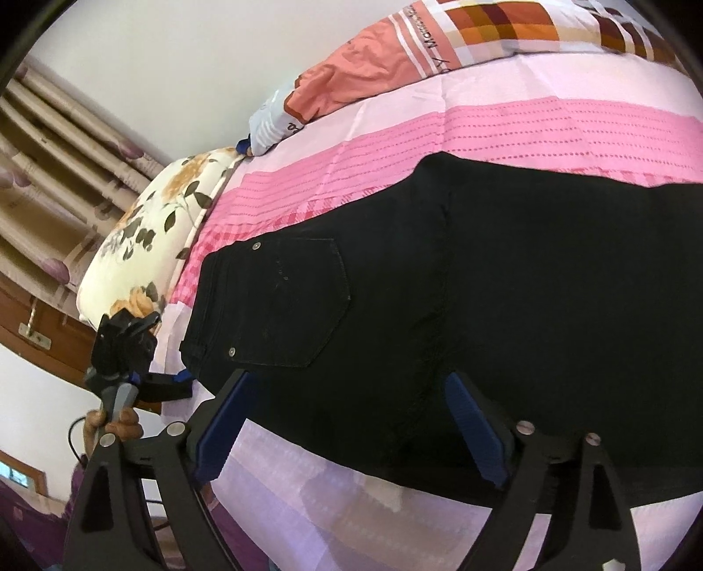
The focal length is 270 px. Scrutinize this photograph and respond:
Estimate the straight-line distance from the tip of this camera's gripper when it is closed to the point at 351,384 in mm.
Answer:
45

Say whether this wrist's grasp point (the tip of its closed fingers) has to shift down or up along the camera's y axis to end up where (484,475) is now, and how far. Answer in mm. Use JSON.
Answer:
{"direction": "down", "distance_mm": 21}

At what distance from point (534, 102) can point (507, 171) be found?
0.503ft

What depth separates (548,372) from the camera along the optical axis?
0.11 metres

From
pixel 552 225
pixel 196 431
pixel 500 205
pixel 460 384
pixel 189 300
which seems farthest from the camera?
pixel 189 300

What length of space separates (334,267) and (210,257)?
0.19 meters

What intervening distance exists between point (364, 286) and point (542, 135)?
0.713 feet

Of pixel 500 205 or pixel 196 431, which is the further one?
pixel 500 205

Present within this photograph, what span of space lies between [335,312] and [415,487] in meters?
0.13

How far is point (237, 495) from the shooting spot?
0.593 feet

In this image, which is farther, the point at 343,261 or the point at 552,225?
the point at 343,261

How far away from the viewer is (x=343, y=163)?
321mm

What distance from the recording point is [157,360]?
0.42 metres

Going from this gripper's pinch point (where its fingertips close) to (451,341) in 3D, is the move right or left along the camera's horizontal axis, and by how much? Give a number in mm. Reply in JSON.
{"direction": "right", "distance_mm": 55}

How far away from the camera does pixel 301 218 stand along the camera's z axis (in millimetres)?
307

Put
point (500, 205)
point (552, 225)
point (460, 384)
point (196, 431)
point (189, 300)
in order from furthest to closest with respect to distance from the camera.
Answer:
point (189, 300) → point (500, 205) → point (552, 225) → point (460, 384) → point (196, 431)

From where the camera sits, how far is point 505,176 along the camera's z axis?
0.16 metres

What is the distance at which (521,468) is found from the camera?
50 millimetres

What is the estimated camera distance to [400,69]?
0.32 m

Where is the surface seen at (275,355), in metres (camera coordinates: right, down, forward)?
(-0.062, 0.047, 0.215)

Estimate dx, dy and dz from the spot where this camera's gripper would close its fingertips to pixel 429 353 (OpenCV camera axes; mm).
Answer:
(44, -5, 21)

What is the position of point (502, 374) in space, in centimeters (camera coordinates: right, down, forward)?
(7.8, 3.9, 12.1)

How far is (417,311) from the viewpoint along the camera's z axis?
0.17 m

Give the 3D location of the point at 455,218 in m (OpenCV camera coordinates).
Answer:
(0.070, -0.053, 0.167)

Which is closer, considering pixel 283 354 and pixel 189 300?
pixel 283 354

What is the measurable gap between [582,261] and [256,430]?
0.885 ft

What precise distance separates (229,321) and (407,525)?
0.24 m
